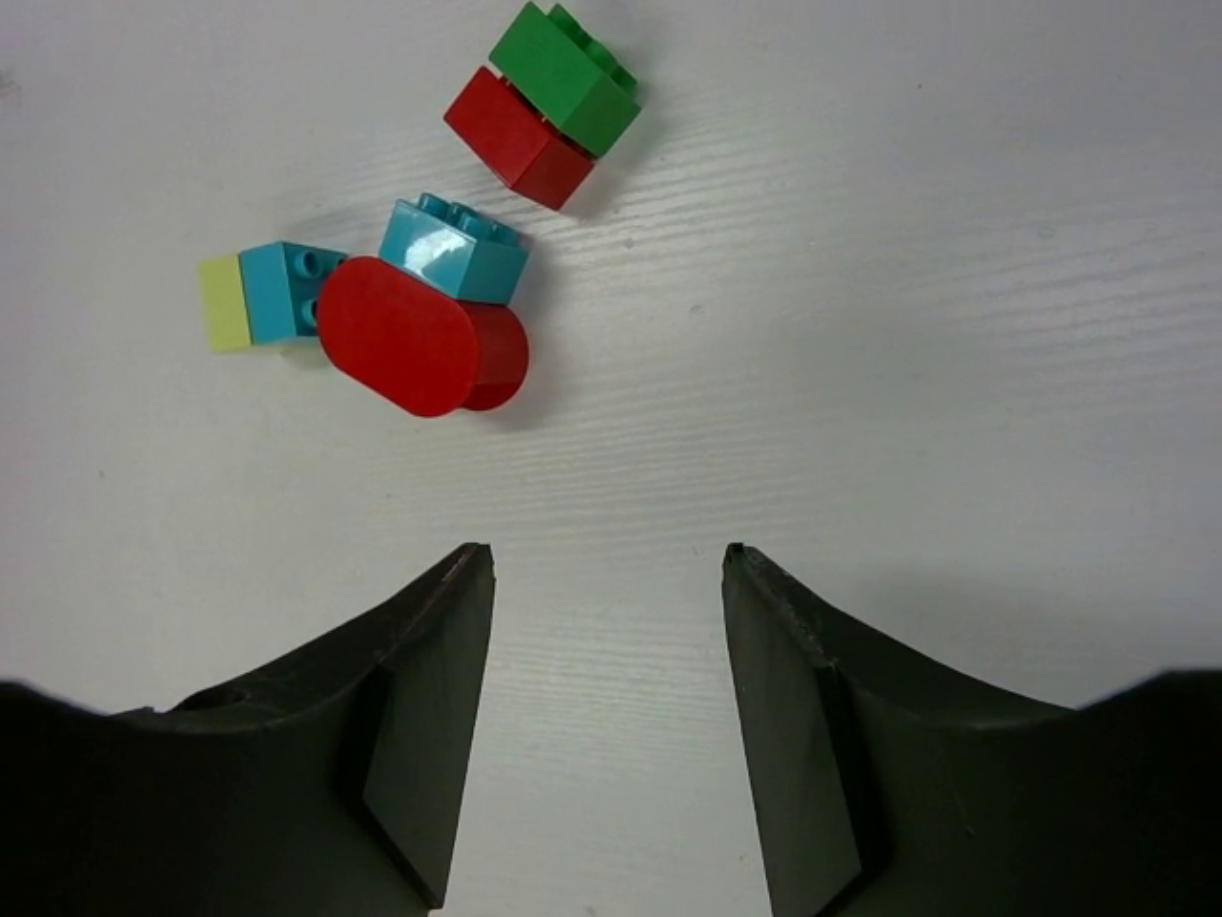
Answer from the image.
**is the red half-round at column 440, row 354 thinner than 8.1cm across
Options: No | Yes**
Yes

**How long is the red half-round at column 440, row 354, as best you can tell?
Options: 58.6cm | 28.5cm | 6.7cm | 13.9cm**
6.7cm

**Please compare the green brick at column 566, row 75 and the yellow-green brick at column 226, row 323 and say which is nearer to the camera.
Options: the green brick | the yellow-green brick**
the green brick

